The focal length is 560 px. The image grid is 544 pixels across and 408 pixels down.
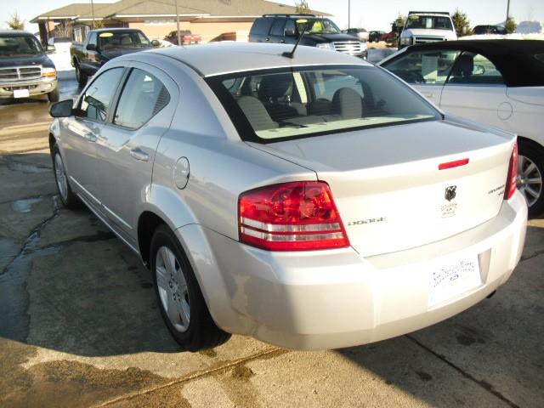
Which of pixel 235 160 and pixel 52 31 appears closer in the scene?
pixel 235 160

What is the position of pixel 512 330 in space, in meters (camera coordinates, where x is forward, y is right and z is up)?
(3.27, 1.39, -0.73)

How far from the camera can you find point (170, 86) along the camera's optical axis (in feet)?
10.7

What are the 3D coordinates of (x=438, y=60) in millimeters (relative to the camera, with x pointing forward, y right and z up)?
(5977, 1760, 1517)

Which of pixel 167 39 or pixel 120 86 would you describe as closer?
pixel 120 86

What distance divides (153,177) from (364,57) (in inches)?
680

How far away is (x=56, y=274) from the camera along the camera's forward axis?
4.20m

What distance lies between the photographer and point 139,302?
372 cm

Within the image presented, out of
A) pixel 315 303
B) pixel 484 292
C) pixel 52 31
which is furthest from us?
pixel 52 31

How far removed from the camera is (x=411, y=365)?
9.66 feet

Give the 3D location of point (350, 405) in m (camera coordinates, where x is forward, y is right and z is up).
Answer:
(2.65, 0.37, -0.95)

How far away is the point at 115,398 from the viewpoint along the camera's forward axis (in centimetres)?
274

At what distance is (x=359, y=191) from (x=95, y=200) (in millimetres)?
2674

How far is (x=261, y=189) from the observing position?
2350 mm

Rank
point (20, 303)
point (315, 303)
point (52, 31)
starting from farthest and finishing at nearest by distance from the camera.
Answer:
point (52, 31) > point (20, 303) > point (315, 303)

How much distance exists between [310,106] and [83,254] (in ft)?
7.97

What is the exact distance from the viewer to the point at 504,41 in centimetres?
567

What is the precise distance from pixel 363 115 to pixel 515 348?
1.53 meters

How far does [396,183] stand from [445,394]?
3.60ft

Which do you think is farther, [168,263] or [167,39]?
[167,39]

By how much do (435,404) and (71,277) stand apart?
8.92 ft

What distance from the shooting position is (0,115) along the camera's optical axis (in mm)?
13594

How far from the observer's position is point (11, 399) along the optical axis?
2.75 m
